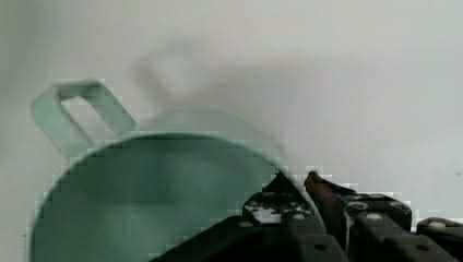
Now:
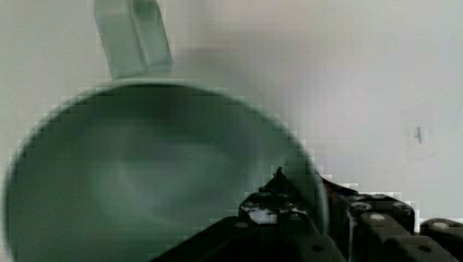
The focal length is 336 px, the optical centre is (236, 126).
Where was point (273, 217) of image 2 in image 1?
on the gripper
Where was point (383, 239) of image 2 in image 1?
on the gripper
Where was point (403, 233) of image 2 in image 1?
on the gripper
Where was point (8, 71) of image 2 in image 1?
out of view
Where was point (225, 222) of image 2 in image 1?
on the gripper
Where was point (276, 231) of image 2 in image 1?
on the gripper
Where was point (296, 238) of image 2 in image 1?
on the gripper
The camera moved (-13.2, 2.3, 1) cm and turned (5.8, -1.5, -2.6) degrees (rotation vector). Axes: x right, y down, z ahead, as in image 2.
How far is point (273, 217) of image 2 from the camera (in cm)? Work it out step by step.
Match in image 1: it moves with the camera, so can't triangulate
Estimated depth ≈ 11.3 cm
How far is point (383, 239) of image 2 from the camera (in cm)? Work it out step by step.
Match in image 1: it moves with the camera, so can't triangulate
Estimated depth ≈ 10.7 cm
